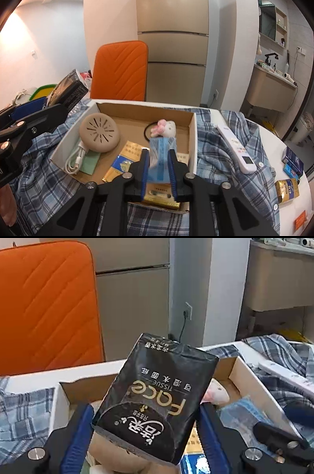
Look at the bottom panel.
Before I pick it up, is the black tissue pack at (156, 402) wider than 6.9 cm? Answer: No.
The cardboard box at (60, 395) and the black tissue pack at (156, 402): distance in centimeters? Round it. Answer: 18
Is it the black tissue pack at (156, 402) or the cardboard box at (60, 395) that's farther from the camera? Answer: cardboard box
